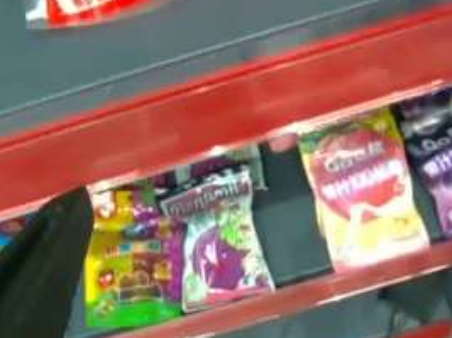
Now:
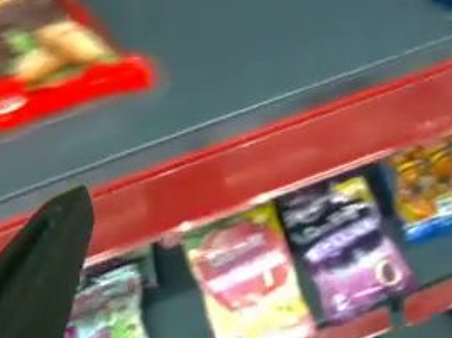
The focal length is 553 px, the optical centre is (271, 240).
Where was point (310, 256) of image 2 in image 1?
[428, 168]
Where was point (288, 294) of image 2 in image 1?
[404, 206]
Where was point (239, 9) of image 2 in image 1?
out of view
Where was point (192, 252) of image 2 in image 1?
[307, 156]
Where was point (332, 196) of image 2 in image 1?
out of view
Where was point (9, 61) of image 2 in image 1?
out of view
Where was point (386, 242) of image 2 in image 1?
out of view
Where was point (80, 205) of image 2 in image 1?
on the gripper
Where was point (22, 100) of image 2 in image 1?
out of view
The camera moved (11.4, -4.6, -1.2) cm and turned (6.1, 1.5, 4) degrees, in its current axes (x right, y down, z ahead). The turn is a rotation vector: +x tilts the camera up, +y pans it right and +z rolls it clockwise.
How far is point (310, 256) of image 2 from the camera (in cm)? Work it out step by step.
Same point in image 1: (428, 168)
Lens distortion: small
With the camera's turn undone = (428, 168) rotated by (-6.1, -1.5, -4) degrees = (408, 217)
Disparity in x = 408 - 310 = 98 px
Pixels from centre = 408 - 271 = 137 px
Depth = (focal length * move right - pixels from centre * move ahead) / disparity = (553 * 11.4 - 137 * (-1.2)) / 98 = (6304.2 - (-164.4)) / 98 = 6468.6 / 98 = 66.0 cm
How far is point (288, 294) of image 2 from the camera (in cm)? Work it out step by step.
Same point in image 1: (404, 206)
Lens distortion: small
With the camera's turn undone = (404, 206) rotated by (-6.1, -1.5, -4) degrees = (388, 256)
Disparity in x = 388 - 288 = 100 px
Pixels from centre = 388 - 271 = 117 px
Depth = (focal length * move right - pixels from centre * move ahead) / disparity = (553 * 11.4 - 117 * (-1.2)) / 100 = (6304.2 - (-140.4)) / 100 = 6444.6 / 100 = 64.4 cm
